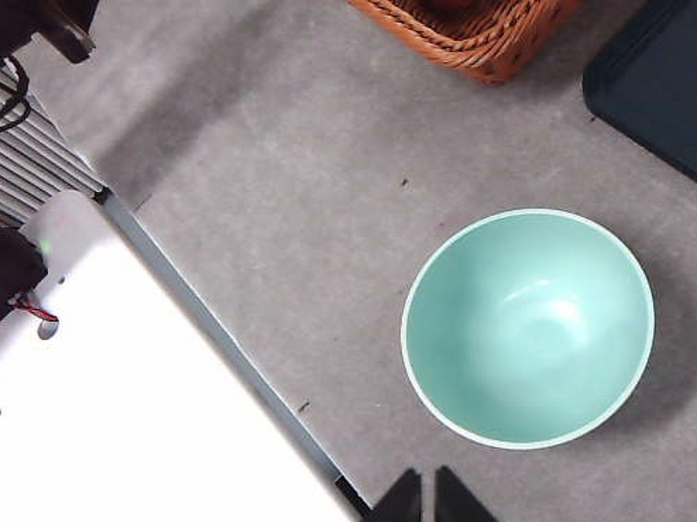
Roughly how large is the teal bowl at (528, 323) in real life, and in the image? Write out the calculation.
True span ≈ 12.5 cm
Edges: (402, 328), (652, 328)
Apparent span = 652 - 402 = 250 px
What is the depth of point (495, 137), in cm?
40.3
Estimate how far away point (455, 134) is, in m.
0.413
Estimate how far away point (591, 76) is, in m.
0.388
